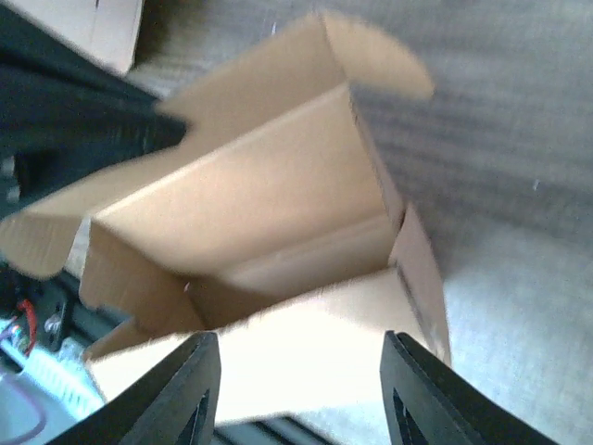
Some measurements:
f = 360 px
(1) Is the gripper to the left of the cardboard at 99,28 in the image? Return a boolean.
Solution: false
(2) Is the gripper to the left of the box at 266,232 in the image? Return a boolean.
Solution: false
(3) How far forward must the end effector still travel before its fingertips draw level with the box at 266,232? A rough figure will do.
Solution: The box at 266,232 is 138 mm ahead.
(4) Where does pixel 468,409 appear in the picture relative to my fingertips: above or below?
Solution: In the picture, pixel 468,409 is below the fingertips.
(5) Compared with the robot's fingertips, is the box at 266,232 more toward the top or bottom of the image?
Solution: The box at 266,232 is nearer the top of the image than the robot's fingertips.
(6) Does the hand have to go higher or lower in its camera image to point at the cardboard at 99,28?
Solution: Camera frame says up.
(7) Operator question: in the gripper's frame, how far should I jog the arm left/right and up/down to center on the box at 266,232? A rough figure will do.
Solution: Move the gripper 22 mm to the left and 33 mm down.
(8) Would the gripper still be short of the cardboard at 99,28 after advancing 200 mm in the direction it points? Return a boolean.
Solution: true
